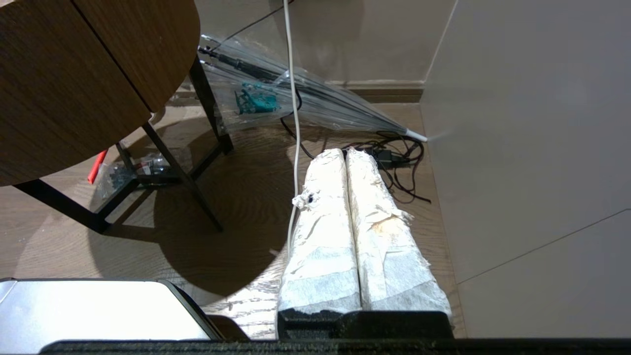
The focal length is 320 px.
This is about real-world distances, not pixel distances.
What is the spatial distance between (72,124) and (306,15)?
539 millimetres

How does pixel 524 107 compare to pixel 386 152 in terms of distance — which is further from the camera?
pixel 386 152

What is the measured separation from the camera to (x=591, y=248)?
1.126 feet

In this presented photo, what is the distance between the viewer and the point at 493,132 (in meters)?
0.536

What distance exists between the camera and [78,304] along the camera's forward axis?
1.445 feet

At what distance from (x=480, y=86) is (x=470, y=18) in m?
0.138

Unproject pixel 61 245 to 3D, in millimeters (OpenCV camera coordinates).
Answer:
(-582, 154, 715)

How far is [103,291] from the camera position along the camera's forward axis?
1.473ft

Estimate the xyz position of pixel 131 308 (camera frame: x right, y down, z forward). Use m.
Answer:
(-0.259, 0.182, 0.439)

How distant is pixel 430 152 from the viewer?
2.858ft

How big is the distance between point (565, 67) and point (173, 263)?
0.775 metres

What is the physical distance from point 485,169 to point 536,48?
218 millimetres

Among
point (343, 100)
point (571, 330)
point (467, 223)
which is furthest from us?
point (343, 100)

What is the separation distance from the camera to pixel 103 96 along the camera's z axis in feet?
1.019

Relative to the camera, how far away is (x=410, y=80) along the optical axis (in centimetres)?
87.7

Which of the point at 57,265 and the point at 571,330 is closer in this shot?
the point at 571,330

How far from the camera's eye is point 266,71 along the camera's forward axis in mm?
791
